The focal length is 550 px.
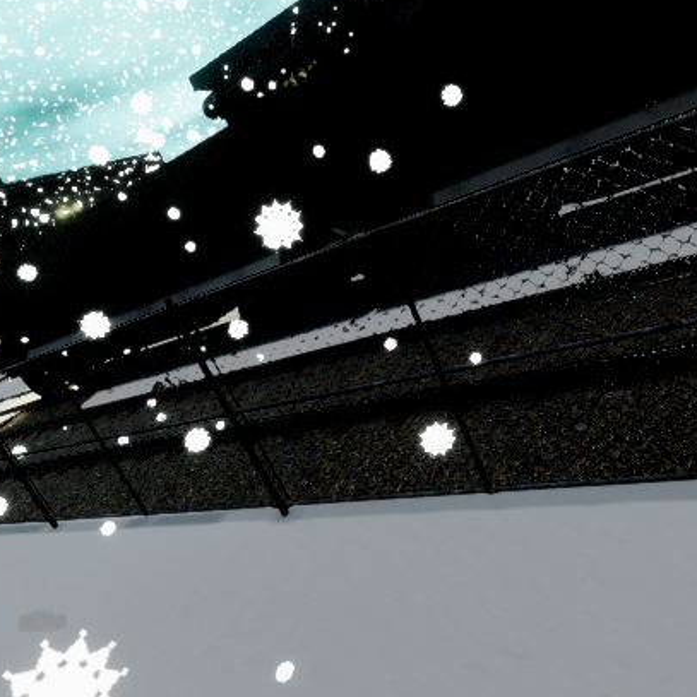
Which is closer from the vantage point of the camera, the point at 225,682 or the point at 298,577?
the point at 225,682

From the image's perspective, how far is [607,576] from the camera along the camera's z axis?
317 centimetres

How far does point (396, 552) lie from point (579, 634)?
4.76 feet

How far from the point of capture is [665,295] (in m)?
5.51

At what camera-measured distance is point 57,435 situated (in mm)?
12372

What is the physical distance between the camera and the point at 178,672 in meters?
4.13

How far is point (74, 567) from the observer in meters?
6.18

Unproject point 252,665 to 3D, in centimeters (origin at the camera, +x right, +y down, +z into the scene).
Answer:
(-66, 224, 401)

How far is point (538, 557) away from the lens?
11.5 feet

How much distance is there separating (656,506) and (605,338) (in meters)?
1.13

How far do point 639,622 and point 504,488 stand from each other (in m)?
1.19

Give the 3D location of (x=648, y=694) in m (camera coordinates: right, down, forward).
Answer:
(1.50, 1.71, 2.68)

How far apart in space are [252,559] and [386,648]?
161cm

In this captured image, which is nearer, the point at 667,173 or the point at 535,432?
the point at 535,432

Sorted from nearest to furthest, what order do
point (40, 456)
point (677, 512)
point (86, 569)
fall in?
point (677, 512) → point (86, 569) → point (40, 456)

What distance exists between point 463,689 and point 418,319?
2.20m

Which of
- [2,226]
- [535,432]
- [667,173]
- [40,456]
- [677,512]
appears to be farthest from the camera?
[2,226]

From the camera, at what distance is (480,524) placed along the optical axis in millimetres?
3904

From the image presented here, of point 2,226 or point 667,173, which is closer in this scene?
point 667,173

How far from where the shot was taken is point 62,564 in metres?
6.43

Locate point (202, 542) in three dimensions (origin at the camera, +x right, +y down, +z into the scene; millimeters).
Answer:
(-1361, 1840, 5406)

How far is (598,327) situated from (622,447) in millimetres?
2083

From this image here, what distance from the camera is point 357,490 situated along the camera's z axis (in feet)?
16.2
